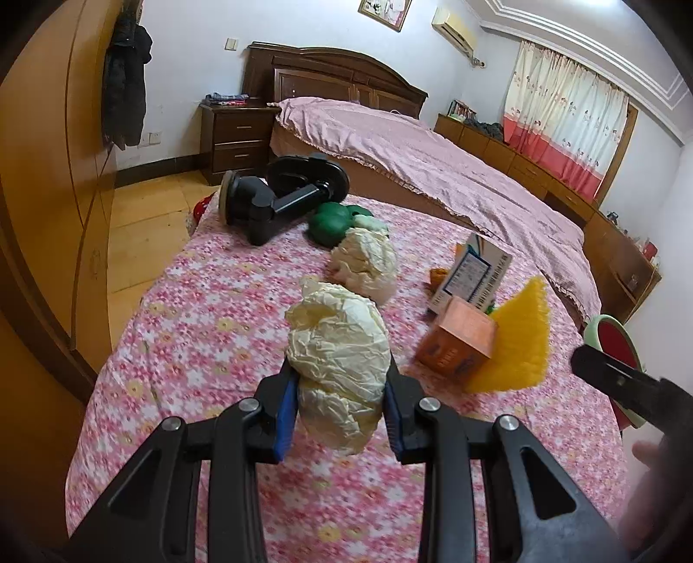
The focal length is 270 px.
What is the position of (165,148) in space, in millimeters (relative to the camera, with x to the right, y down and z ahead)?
(-1205, -934, 1324)

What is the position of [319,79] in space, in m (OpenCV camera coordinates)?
(-0.181, -1.602, 1.601)

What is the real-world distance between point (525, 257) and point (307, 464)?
52.1 cm

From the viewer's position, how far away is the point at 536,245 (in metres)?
0.72

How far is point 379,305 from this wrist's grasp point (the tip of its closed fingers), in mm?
113

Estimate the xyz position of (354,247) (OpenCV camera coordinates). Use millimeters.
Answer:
(10, -34, 231)

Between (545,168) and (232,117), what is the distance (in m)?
3.33

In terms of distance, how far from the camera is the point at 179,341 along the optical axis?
0.527ft

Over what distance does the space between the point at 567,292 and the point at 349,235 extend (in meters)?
0.80

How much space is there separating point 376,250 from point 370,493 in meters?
0.19

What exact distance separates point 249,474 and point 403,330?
189 mm

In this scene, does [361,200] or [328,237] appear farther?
[361,200]

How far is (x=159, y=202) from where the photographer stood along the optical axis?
47.72 inches

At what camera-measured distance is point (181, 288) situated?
0.19m

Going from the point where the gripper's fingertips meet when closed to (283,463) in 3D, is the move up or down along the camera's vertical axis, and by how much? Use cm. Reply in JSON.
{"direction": "down", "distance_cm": 6.6}

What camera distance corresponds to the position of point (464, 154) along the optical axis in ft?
6.10

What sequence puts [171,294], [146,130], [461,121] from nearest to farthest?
[171,294]
[146,130]
[461,121]

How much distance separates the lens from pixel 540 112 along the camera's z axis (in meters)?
2.00

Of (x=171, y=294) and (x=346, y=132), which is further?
(x=346, y=132)

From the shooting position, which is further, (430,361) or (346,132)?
(346,132)

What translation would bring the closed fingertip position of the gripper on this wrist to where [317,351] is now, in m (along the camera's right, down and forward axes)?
(-0.009, -0.012, -0.039)

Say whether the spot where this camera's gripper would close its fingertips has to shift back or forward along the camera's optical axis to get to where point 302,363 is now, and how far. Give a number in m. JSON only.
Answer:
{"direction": "back", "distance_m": 0.039}

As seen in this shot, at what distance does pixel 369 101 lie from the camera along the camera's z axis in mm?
1994

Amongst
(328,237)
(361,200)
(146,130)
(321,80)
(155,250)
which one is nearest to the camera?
(328,237)

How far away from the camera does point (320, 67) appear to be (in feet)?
5.12

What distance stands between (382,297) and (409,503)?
0.544 feet

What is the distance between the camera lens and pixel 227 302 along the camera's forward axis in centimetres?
19.6
